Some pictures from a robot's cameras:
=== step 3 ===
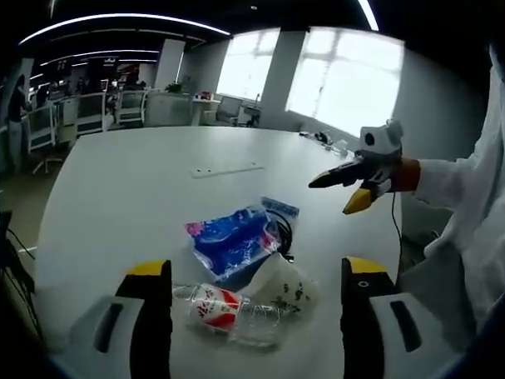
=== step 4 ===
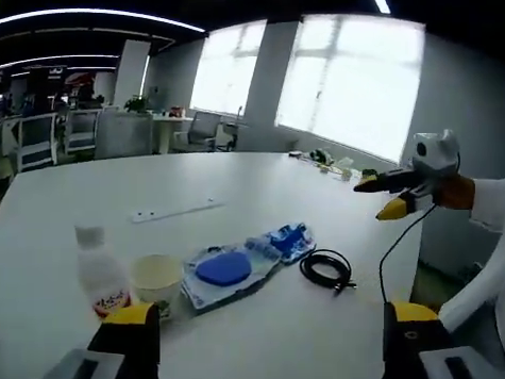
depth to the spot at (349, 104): 236.7cm
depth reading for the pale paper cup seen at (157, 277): 25.3cm
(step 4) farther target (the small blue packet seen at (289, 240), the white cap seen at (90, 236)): The small blue packet
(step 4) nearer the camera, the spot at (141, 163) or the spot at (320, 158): The spot at (141, 163)
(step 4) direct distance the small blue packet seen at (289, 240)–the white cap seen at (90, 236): 42.5cm
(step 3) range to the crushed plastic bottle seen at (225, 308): 15.4cm
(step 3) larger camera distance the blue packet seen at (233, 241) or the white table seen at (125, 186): The white table
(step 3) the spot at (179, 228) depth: 30.7cm
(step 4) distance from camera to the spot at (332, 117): 255.4cm
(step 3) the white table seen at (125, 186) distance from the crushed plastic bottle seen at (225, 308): 37.9cm
